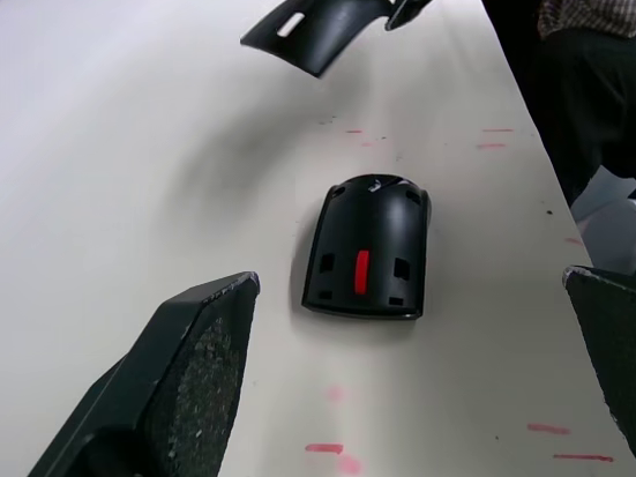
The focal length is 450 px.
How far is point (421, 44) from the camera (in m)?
0.445
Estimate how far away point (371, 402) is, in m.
0.190
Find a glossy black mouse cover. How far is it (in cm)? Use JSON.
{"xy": [367, 255], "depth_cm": 21.3}
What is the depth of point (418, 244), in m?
0.228
